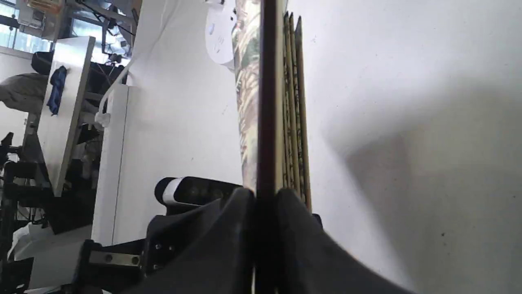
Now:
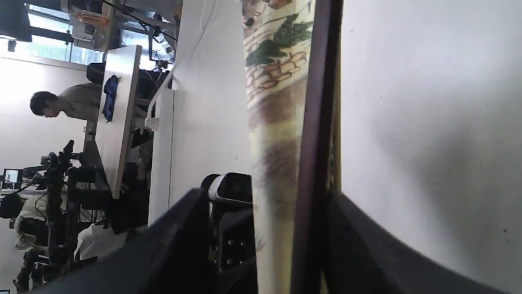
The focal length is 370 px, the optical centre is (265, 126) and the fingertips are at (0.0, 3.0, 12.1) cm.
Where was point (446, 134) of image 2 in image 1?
[393, 142]
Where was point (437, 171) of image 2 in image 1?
[383, 177]
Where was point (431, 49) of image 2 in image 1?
[383, 62]
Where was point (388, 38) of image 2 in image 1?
[345, 49]
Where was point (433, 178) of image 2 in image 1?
[379, 183]
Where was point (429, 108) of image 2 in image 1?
[379, 117]
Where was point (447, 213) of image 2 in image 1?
[391, 217]
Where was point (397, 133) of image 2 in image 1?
[349, 140]
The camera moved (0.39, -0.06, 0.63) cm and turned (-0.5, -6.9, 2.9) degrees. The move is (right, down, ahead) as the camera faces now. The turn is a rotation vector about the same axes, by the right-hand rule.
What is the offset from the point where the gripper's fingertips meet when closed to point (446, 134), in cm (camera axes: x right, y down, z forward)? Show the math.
Match in image 1: (393, 142)
Lens distortion: small
With the camera's turn undone = (393, 142) rotated by (0.5, 6.9, -2.9) degrees = (446, 132)
Parallax in y = 132 - 134 = -2 px, too small to triangulate
Depth: about 26.1 cm
Right of the camera = (x - centre x) * depth / focal length = (446 - 265) * 26.1 / 370 = 12.8 cm
Down from the camera = (y - centre y) * depth / focal length = (134 - 126) * 26.1 / 370 = 0.6 cm
Offset = (right, down, depth) - fingertips = (12.8, 0.6, 26.1) - (0.0, 3.0, 12.1) = (12.8, -2.4, 14.0) cm
Between the fingers? no
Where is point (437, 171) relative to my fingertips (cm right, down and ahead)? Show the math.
Match in image 1: (383, 177)
Lens distortion: small
With the camera's turn undone = (383, 177) rotated by (0.5, 6.9, -2.9) degrees = (437, 169)
Parallax in y = 169 - 171 = -2 px, too small to triangulate
Depth: about 26.4 cm
Right of the camera = (x - centre x) * depth / focal length = (437 - 265) * 26.4 / 370 = 12.3 cm
Down from the camera = (y - centre y) * depth / focal length = (171 - 126) * 26.4 / 370 = 3.2 cm
Offset = (right, down, depth) - fingertips = (12.3, 3.2, 26.4) - (0.0, 3.0, 12.1) = (12.3, 0.2, 14.3) cm
Between the fingers? no
